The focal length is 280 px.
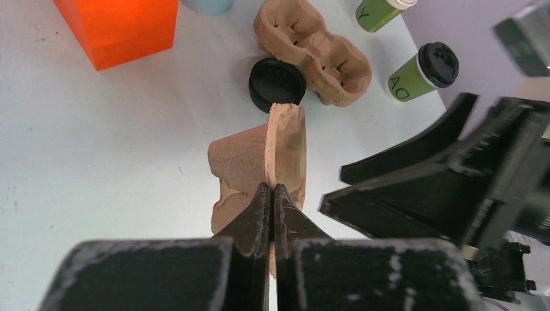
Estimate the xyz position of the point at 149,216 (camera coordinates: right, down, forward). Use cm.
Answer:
(-16.1, 7.7, 35.3)

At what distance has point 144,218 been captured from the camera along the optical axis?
35.0 centimetres

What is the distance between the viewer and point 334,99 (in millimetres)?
462

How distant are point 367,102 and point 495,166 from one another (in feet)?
1.476

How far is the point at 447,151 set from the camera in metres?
0.154

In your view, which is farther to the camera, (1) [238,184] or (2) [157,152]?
(2) [157,152]

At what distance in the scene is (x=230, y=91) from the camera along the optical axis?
448mm

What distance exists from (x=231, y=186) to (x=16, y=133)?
312 millimetres

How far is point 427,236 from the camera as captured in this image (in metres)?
0.159

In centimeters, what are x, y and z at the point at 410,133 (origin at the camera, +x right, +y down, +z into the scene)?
(28.6, -4.9, 59.4)

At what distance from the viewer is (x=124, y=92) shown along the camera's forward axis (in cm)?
38.2

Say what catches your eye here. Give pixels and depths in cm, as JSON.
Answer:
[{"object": "pulp carrier", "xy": [256, 162], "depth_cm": 15.0}, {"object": "loose black lid", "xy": [277, 84], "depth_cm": 45.7}]

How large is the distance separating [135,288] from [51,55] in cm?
45.2

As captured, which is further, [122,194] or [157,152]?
[157,152]

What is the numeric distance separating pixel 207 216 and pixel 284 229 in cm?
31.7

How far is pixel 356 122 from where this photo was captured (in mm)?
539

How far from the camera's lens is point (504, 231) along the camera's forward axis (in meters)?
0.152

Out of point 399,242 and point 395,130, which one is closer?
point 399,242
